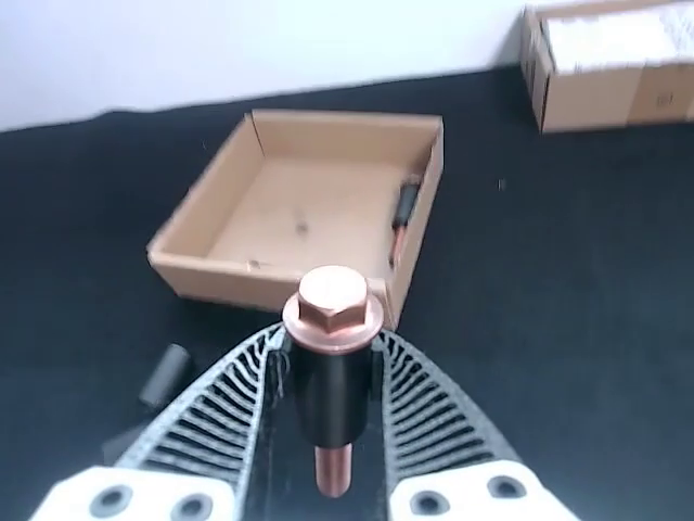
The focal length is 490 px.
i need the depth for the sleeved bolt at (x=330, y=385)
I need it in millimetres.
117 mm

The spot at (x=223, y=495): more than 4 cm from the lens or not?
yep

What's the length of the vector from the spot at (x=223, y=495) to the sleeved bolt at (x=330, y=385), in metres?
0.047 m

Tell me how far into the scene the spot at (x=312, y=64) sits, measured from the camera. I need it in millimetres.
482 mm

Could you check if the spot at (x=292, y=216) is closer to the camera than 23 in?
yep

